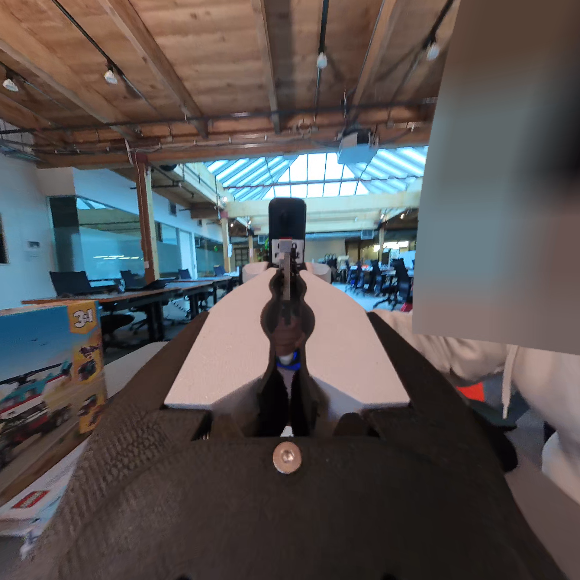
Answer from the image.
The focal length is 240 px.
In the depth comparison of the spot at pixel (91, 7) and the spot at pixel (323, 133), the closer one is the spot at pixel (91, 7).
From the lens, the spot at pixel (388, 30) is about 2.43 m away.
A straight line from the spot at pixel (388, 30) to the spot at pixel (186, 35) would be 2.12 m long.
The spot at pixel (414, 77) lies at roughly 3.30 m from the camera.
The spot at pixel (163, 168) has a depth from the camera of 4.70 m.
